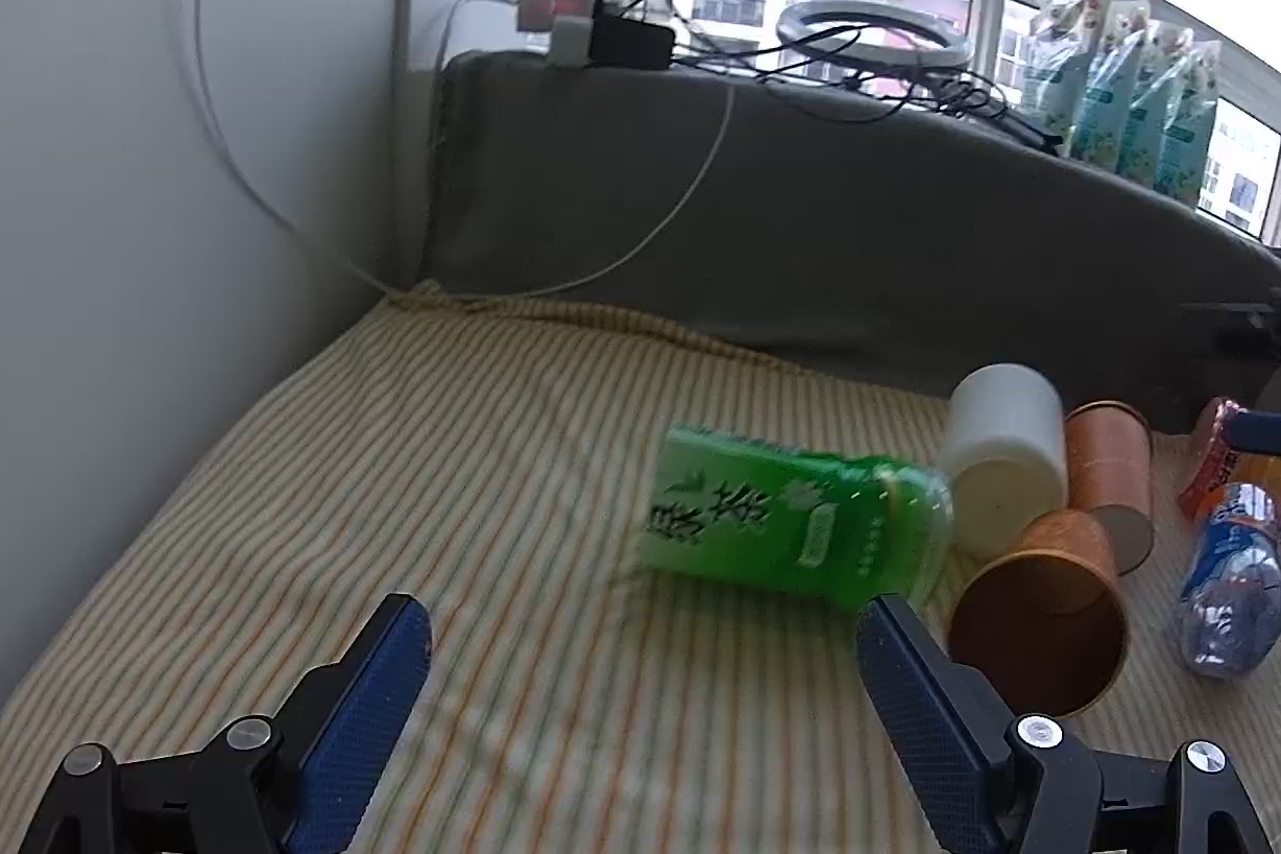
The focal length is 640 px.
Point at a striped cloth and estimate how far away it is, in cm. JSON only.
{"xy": [647, 806], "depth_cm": 17.2}
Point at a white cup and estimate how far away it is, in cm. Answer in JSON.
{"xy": [1007, 453], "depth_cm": 26.0}
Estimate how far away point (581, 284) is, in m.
0.50
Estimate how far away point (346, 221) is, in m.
0.45
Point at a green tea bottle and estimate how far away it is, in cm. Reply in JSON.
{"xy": [740, 509], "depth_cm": 23.4}
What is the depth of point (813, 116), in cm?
40.8
